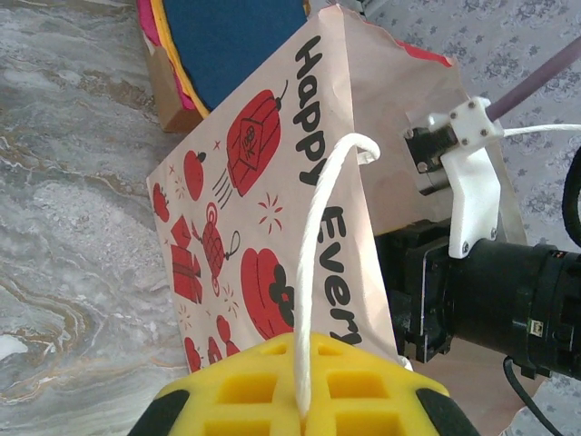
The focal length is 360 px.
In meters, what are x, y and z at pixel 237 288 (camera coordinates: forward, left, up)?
(0.234, 0.038, -0.046)

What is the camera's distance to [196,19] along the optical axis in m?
0.36

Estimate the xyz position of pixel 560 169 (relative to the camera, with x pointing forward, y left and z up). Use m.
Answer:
(0.535, -0.403, 0.075)

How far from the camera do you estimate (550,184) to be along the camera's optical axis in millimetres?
548

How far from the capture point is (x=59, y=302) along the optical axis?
286 millimetres

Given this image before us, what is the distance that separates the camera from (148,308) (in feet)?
1.07

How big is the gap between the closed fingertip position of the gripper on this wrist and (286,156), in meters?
0.11

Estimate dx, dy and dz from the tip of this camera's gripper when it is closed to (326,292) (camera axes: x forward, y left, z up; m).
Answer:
(0.059, -0.012, 0.004)

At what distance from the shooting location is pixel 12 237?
0.28 meters

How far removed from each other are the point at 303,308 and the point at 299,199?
10.6 centimetres

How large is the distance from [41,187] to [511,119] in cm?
64.1

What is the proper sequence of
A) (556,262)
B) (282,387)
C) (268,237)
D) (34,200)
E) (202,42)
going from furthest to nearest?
(202,42) > (34,200) > (268,237) > (556,262) > (282,387)

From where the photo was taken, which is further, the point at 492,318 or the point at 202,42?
the point at 202,42

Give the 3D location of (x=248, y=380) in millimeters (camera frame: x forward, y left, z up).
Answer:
(71, 9, -32)

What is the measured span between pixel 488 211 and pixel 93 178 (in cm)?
31.5

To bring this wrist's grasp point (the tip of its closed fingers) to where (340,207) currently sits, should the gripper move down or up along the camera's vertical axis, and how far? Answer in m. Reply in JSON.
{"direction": "up", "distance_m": 0.039}

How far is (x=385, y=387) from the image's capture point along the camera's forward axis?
6.5 cm

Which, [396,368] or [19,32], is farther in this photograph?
[19,32]

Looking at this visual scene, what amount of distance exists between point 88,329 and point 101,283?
0.04 metres

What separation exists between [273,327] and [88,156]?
24.1cm

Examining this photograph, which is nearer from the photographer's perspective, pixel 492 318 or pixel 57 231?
pixel 492 318

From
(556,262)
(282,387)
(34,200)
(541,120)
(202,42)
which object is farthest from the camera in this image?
(541,120)

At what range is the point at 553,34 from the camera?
511 mm

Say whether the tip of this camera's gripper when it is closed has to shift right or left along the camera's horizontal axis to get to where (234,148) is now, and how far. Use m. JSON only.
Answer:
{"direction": "left", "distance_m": 0.038}

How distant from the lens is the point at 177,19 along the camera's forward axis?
0.35 m

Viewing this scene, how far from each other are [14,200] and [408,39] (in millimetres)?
676

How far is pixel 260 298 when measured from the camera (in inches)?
8.33
